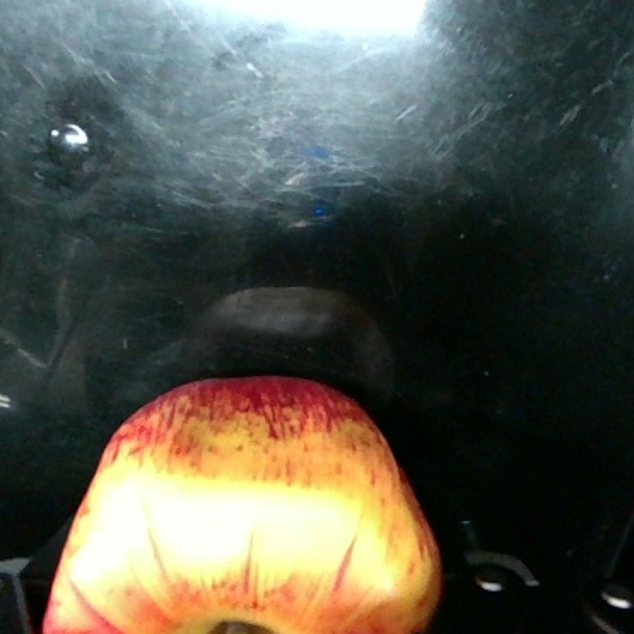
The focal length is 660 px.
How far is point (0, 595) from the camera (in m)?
0.11
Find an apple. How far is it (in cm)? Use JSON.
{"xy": [250, 528], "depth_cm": 9.6}
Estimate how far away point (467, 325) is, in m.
0.15
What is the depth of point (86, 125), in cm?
14.4
